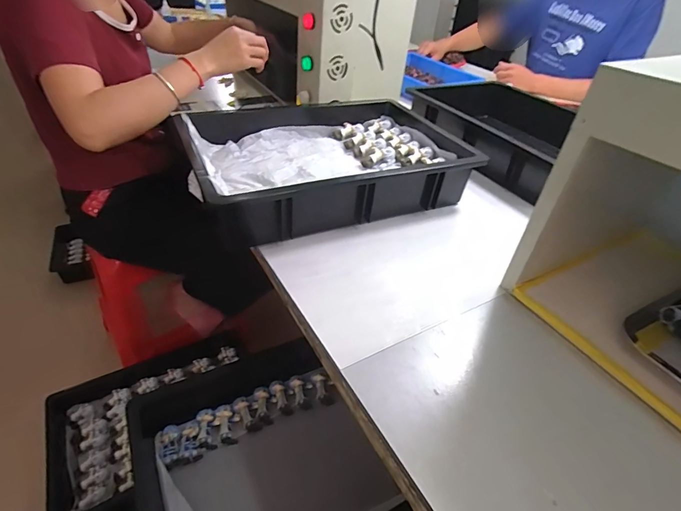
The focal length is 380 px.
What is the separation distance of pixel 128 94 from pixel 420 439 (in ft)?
2.06

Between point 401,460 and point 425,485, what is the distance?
2.6 centimetres

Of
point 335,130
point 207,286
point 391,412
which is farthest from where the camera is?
point 207,286

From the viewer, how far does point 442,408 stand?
37.3cm

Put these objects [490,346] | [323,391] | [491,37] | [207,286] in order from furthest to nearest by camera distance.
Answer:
[491,37]
[207,286]
[323,391]
[490,346]

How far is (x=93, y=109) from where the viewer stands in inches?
22.73

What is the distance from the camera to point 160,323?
44.53 inches

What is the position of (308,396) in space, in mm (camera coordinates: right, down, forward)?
(-55, 241, 653)

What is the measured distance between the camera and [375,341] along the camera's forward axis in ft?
1.40

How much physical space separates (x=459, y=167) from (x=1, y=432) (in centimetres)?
185.1

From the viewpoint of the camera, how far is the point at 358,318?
0.45m

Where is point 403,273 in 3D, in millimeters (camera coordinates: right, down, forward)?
(87, 25, 526)

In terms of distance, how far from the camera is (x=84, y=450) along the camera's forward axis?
829 millimetres

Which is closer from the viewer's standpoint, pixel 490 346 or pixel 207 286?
pixel 490 346

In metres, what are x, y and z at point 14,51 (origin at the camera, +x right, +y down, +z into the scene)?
(-0.708, -0.443, 0.827)

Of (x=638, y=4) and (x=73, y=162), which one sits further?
(x=638, y=4)

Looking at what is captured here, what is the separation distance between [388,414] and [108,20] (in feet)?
2.92

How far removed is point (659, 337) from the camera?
0.43m

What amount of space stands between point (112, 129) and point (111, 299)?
2.086 feet

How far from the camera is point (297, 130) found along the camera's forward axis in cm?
74.6

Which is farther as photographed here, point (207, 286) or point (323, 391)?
point (207, 286)

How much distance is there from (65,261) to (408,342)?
1.56 metres

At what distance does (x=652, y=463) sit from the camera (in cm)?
34.5
